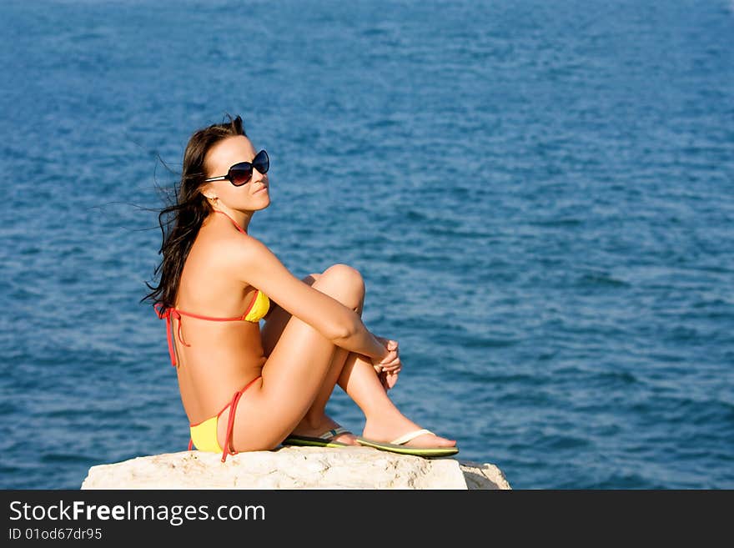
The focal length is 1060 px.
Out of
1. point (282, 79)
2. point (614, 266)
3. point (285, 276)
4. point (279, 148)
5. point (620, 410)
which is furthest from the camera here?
point (282, 79)

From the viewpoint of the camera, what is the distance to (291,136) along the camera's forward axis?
2630cm

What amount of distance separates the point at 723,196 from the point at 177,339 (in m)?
20.2

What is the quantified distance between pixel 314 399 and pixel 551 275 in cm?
1519

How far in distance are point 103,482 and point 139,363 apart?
11906mm

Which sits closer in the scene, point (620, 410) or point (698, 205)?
point (620, 410)

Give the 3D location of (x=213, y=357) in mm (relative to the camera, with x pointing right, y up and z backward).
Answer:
(-644, -349, -4430)

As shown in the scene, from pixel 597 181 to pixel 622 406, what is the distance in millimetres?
9326

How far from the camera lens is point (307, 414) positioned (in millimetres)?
4770

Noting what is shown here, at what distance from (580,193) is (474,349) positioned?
7369 mm

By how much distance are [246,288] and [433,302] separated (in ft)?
45.9

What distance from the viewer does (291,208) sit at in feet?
71.5

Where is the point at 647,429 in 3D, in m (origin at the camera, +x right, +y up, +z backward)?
(3.89, -2.16, -14.66)

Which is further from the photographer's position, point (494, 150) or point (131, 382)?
point (494, 150)

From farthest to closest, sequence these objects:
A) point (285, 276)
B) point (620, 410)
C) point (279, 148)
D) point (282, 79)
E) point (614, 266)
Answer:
point (282, 79)
point (279, 148)
point (614, 266)
point (620, 410)
point (285, 276)

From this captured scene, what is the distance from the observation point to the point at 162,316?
4.61 meters

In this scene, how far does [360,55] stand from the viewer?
35344mm

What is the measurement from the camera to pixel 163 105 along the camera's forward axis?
29.2 meters

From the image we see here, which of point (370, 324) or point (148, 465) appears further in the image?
point (370, 324)

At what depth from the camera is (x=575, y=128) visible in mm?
27266

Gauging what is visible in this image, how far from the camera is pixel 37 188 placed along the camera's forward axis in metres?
22.6

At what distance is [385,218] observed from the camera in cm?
2180

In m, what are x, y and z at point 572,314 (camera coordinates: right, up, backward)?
(3.49, -0.68, -17.95)
